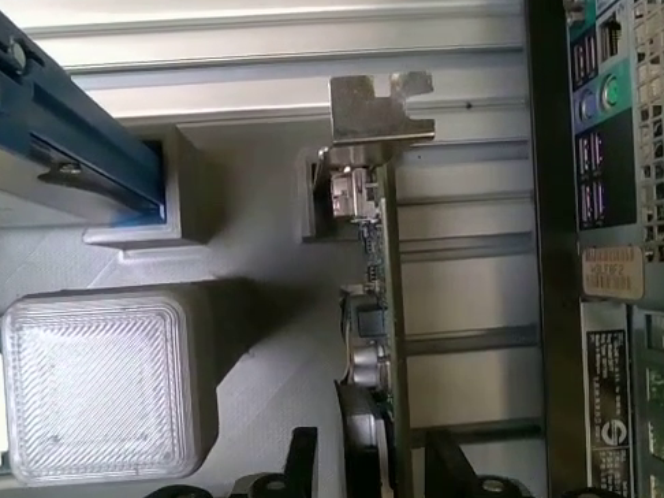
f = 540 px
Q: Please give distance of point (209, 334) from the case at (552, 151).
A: 0.170 metres
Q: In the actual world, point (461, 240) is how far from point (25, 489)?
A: 0.202 metres
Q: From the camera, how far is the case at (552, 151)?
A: 0.211 metres
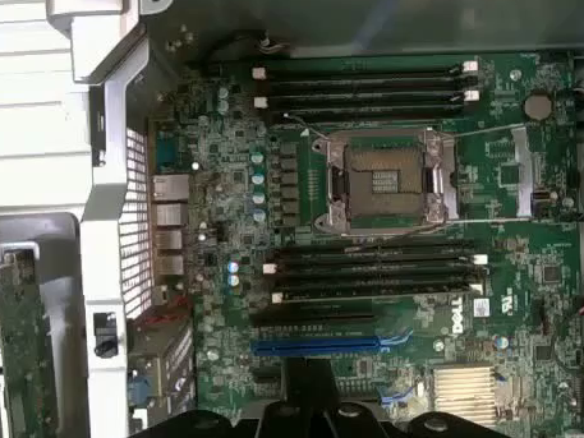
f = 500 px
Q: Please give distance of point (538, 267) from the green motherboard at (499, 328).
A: 0.053 metres
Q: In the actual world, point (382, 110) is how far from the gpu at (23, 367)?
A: 0.299 metres
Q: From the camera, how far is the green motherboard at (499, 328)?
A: 0.371 metres
